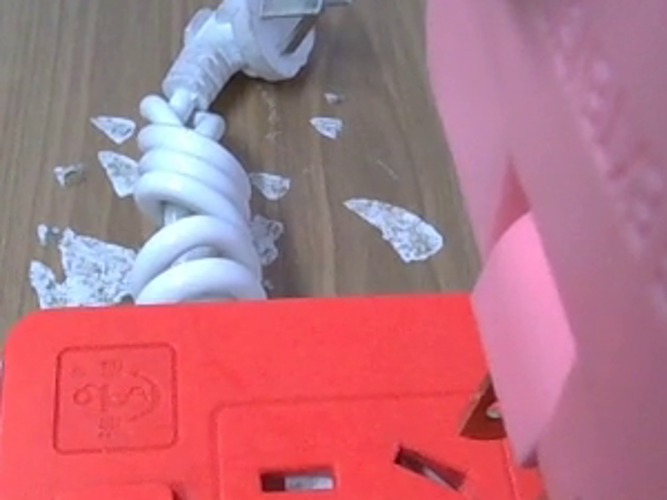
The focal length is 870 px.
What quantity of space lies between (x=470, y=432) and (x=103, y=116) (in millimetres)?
179

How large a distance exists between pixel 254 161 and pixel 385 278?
0.050 m

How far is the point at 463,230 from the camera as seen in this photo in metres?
0.230

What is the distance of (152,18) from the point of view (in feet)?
0.883

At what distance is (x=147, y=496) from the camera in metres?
0.082

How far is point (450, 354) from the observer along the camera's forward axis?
0.098 metres

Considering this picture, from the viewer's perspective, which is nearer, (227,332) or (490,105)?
(490,105)

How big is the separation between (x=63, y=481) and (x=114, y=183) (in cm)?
15.4

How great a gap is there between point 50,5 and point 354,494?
226 mm

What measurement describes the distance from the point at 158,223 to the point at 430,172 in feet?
0.247

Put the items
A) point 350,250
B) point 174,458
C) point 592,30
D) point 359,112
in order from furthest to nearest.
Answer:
point 359,112 > point 350,250 > point 174,458 > point 592,30

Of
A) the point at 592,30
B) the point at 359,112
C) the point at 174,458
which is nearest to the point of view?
the point at 592,30

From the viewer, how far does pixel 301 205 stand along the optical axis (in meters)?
0.229

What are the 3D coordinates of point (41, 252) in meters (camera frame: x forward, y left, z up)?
(0.213, 0.072, -0.001)

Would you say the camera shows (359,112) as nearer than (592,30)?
No

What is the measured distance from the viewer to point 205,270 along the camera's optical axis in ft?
0.568

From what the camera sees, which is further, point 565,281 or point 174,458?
point 174,458

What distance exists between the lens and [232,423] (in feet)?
0.293

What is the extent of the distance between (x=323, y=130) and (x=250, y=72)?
0.027m

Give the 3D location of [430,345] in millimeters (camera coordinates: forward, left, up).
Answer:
(98, -11, -11)

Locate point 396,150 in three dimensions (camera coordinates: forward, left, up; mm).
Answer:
(245, -17, 27)

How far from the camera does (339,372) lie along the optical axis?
0.094m

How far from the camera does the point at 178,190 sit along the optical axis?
0.188 metres
